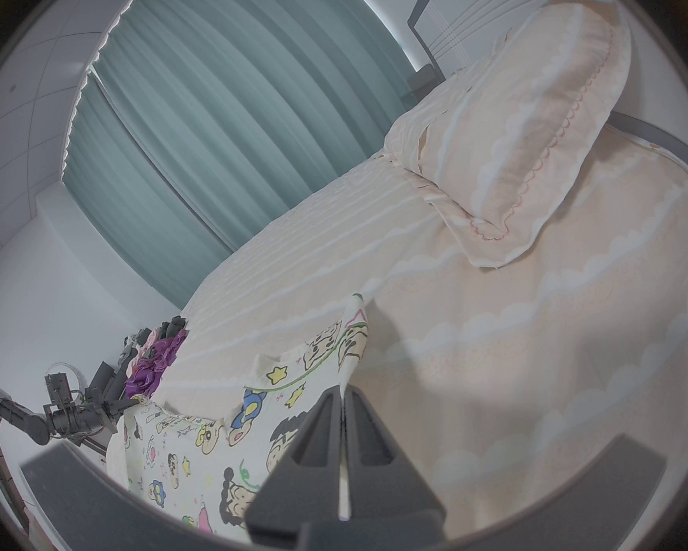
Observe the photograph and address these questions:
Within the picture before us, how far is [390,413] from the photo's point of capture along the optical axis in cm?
10.5

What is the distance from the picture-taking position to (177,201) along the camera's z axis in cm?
127.3

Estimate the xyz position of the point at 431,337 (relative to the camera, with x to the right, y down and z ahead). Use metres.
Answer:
(0.060, 0.042, 0.127)

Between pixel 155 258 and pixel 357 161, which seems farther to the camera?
pixel 155 258

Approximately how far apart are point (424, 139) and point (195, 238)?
1879mm

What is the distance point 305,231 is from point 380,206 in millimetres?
240

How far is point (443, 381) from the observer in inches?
4.04

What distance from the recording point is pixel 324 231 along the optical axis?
41.5 cm

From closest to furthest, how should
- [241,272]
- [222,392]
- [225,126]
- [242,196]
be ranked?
[222,392], [241,272], [225,126], [242,196]

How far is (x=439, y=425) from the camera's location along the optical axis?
86 millimetres

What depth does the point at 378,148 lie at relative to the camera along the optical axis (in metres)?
1.124

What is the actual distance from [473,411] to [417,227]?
0.191 meters

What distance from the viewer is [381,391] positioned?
120 mm

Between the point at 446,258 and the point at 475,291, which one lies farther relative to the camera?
the point at 446,258

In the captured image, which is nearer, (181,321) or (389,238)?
(389,238)

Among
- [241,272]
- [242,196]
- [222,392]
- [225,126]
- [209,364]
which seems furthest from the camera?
[242,196]

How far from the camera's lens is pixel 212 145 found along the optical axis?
1052 millimetres

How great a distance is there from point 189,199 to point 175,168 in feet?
0.902

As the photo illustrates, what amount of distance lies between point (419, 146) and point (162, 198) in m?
1.942

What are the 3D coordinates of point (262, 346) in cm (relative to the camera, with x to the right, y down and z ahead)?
(-10.6, 9.2, 24.1)

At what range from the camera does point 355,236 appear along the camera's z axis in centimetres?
30.7

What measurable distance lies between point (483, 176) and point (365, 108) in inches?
47.41

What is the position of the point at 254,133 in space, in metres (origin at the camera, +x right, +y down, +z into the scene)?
(-0.544, -0.880, 1.027)
